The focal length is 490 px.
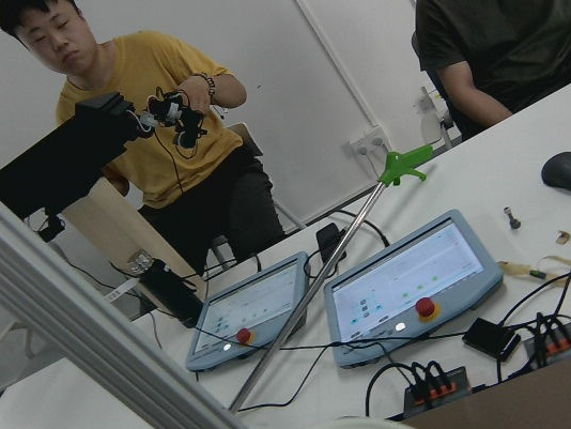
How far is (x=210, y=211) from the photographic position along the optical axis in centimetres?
158.8

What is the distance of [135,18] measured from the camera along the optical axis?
216.5 cm

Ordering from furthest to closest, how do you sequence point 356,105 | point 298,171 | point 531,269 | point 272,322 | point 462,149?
point 298,171 > point 356,105 > point 462,149 > point 272,322 > point 531,269

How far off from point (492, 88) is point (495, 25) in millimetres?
170

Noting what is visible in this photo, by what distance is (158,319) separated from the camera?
137.6 centimetres

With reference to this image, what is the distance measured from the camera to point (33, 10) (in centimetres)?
125.7

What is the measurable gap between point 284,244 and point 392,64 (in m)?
1.346

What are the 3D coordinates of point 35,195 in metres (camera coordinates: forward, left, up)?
(1.132, 0.558, 0.043)

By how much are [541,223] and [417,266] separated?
0.214 meters

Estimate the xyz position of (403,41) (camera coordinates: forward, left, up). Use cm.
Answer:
(218.8, -53.2, 78.0)

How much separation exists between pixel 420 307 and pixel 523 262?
0.584ft

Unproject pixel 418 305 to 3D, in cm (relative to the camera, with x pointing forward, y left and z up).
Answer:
(75.1, -20.4, -13.9)

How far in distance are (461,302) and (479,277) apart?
0.050 m

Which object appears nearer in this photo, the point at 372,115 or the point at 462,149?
the point at 462,149

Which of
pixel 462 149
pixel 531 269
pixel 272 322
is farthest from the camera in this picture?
pixel 462 149

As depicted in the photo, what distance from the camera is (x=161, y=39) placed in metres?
1.461

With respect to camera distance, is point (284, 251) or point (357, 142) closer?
point (284, 251)

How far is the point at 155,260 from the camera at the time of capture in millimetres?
1173

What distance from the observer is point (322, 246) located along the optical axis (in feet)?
3.626

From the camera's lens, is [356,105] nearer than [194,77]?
No

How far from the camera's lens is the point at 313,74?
2.275 meters

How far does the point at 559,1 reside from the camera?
1.270 meters

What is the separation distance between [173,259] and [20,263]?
0.874 m
